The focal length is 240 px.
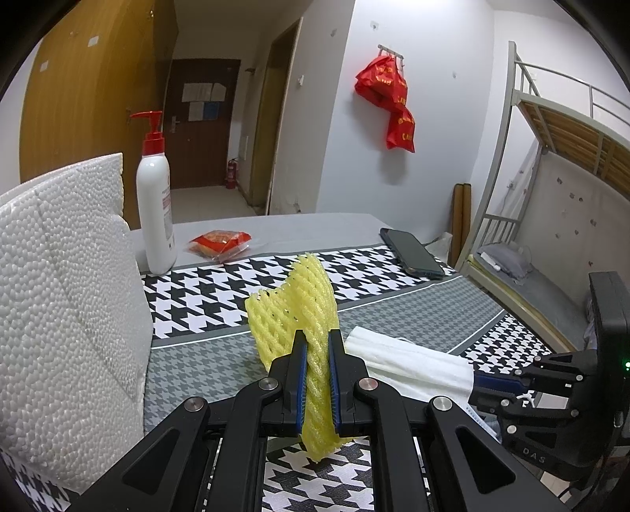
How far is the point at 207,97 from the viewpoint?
99.44 inches

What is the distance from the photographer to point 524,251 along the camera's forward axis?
57.99 inches

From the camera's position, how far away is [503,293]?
3.342 feet

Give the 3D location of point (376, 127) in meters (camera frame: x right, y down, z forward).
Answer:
(0.351, -0.874, 1.219)

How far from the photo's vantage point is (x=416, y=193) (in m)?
1.661

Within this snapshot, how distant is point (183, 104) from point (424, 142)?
320.4 centimetres

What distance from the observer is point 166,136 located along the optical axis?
2.580 m

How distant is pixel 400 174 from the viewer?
1.498 meters

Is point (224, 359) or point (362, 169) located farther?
point (362, 169)

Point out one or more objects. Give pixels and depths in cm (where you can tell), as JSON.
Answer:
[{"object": "masks", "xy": [405, 362], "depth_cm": 16.5}, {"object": "pump bottle", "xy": [156, 205], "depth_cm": 22.0}, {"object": "white foam block", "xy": [59, 295]}, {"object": "black phone", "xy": [414, 254], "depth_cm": 40.5}, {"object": "yellow foam net sleeve", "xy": [299, 299]}, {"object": "bunk bed", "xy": [572, 136]}]

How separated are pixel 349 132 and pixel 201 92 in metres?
2.862

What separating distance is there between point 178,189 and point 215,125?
1119mm

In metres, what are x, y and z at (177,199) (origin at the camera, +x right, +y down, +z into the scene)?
(-1.848, -0.985, 2.723)

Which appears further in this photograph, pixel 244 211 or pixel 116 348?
pixel 244 211

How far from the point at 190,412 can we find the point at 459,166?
2.325 meters

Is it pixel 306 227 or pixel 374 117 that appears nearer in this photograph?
pixel 306 227

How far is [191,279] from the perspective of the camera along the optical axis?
269mm

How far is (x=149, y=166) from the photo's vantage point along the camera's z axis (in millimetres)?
198
